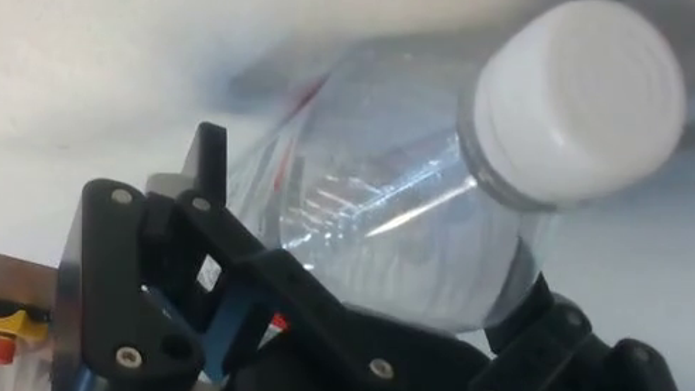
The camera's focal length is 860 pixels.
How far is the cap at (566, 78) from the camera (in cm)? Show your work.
Physical span ≈ 3.3 cm
Endpoints: (536, 18), (621, 188)
Span in pixels = √((621 − 536)² + (188 − 18)²) = 190 px
Distance from the camera = focal length × physical span / span in pixels = 860 × 3.3 / 190 = 14.9 cm
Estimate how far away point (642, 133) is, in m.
0.15
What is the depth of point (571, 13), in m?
0.15
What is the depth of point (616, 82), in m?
0.15
